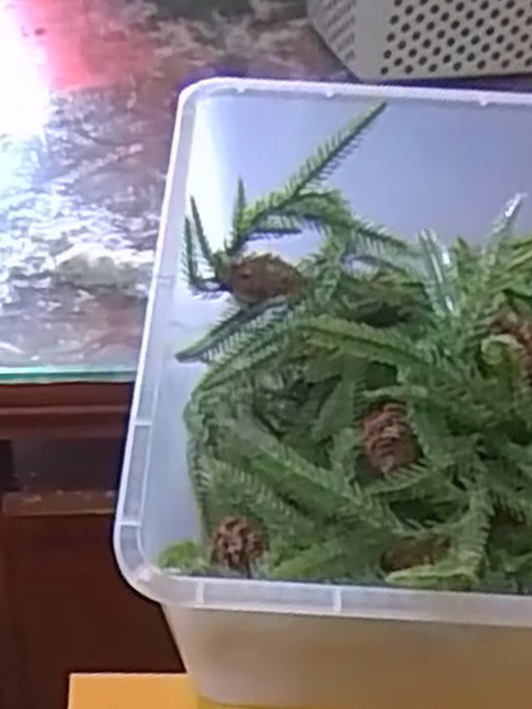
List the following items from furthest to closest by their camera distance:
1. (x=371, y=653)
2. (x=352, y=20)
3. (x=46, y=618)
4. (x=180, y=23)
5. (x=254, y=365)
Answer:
(x=180, y=23) → (x=352, y=20) → (x=46, y=618) → (x=254, y=365) → (x=371, y=653)

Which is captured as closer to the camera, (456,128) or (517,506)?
(517,506)

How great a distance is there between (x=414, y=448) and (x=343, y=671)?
9.0cm

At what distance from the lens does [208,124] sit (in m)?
0.53

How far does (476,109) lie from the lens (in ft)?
1.73

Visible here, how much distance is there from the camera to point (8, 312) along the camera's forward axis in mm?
609

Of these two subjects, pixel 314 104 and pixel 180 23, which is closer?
pixel 314 104

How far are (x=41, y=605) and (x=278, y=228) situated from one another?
0.41m

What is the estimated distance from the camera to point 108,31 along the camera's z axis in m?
1.04

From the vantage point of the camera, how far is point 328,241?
453 mm

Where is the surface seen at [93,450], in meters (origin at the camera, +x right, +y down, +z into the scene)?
(-0.124, 0.069, 0.701)

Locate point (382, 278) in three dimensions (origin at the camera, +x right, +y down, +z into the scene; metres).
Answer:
(0.052, -0.033, 0.464)

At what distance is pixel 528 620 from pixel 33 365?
0.35 m

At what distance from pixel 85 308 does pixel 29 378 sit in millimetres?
67

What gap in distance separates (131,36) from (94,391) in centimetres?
56.9

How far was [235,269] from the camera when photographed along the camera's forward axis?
44.5 cm

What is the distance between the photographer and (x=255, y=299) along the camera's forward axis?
457 millimetres

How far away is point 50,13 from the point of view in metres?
1.13

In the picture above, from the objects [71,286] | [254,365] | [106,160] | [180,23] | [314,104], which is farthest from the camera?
[180,23]

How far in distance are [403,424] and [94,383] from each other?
24.5 centimetres

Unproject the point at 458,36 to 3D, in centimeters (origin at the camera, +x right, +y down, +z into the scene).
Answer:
(16.7, -27.8, 93.6)

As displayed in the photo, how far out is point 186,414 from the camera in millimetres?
452

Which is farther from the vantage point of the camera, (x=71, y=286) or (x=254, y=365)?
(x=71, y=286)
